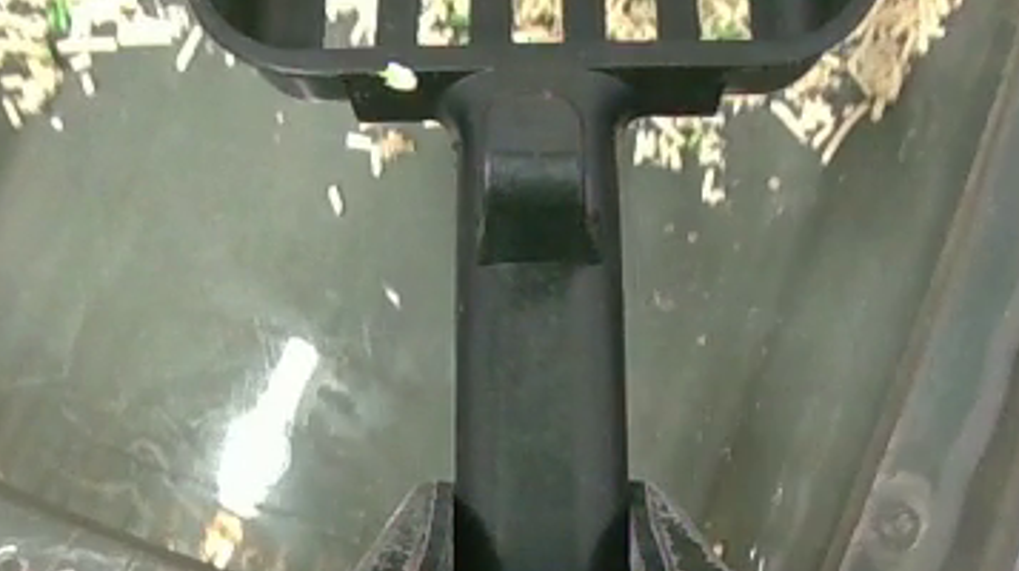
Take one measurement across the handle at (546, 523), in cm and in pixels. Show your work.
Actual size: about 2.0 cm
Edges: (458, 523), (626, 523)
Size in the image = 626 - 458 = 168 px
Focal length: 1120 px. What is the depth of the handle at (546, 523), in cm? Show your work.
Distance = focal length * actual size / size in the image = 1120 * 2.0 / 168 = 13.3 cm
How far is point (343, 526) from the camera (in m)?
0.24
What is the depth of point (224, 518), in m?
0.24
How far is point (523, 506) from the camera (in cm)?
13.3
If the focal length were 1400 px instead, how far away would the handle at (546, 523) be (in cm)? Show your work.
Distance = focal length * actual size / size in the image = 1400 * 2.0 / 168 = 16.7 cm
